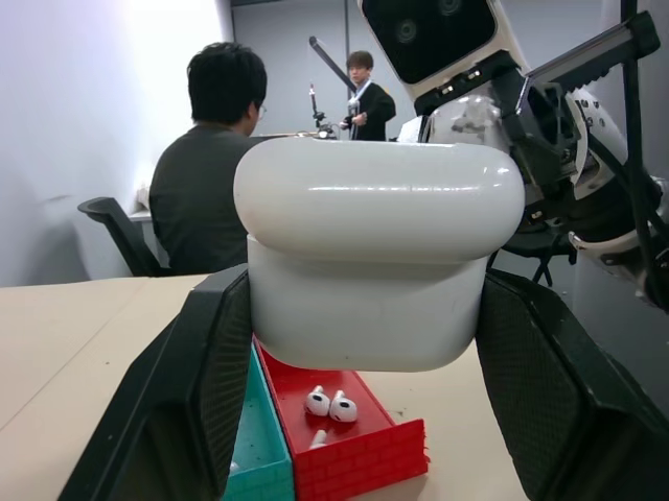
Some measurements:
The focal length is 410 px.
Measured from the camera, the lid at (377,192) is 0.075 metres away.
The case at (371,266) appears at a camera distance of 0.083 metres.
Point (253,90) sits 0.919 metres from the camera.
